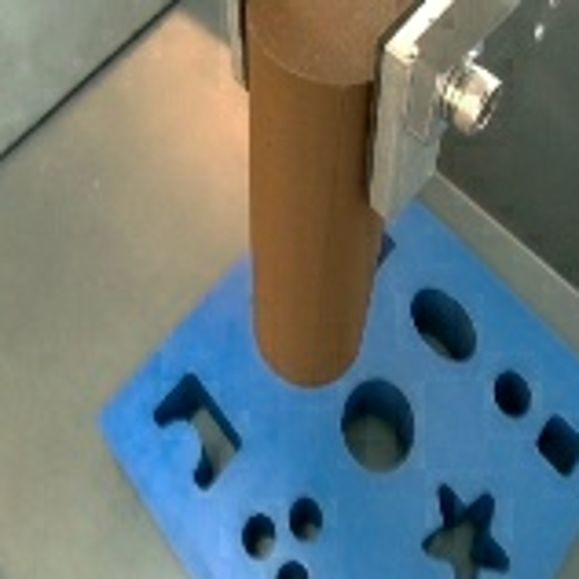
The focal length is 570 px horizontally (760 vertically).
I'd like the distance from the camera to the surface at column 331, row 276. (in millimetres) 155 mm
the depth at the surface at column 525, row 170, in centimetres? 40 cm
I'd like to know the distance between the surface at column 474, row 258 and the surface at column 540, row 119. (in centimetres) 8 cm
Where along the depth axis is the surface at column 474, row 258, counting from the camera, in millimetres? 386 mm
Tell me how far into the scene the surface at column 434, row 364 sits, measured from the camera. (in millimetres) 359 mm
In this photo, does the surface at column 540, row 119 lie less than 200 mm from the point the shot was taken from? no
